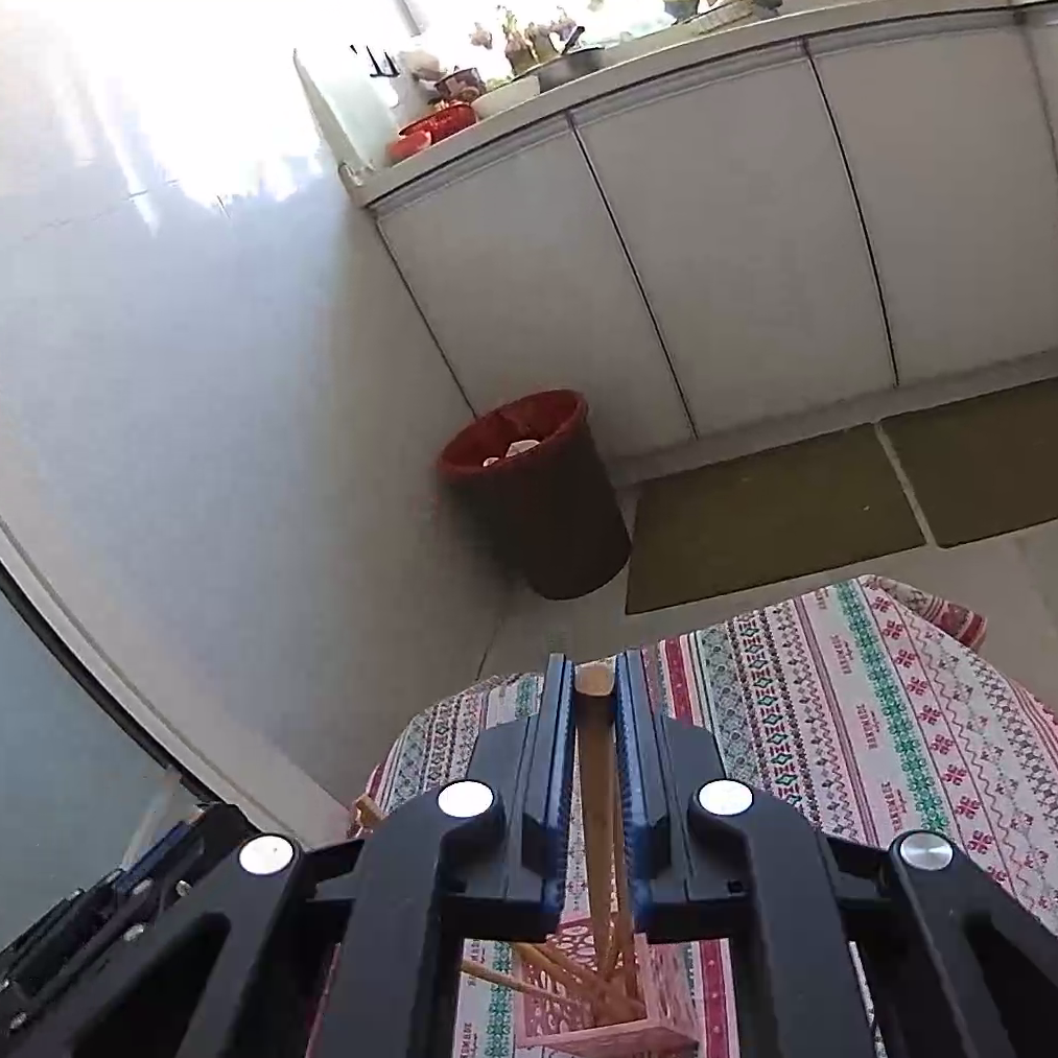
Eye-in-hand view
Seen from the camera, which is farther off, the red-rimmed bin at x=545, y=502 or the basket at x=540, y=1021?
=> red-rimmed bin
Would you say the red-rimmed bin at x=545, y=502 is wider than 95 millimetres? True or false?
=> True
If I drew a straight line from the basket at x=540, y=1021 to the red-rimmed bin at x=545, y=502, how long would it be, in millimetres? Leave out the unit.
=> 822
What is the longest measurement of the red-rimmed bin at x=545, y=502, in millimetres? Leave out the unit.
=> 370
